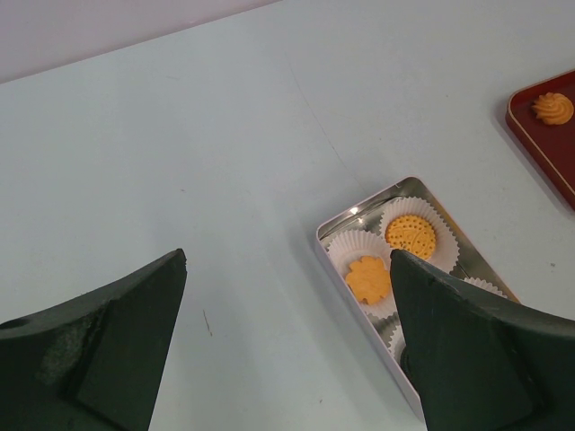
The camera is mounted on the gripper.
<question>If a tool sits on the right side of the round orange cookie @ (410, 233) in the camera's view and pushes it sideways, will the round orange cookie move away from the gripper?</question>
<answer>No.</answer>
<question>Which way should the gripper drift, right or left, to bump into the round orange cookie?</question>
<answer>Right.</answer>
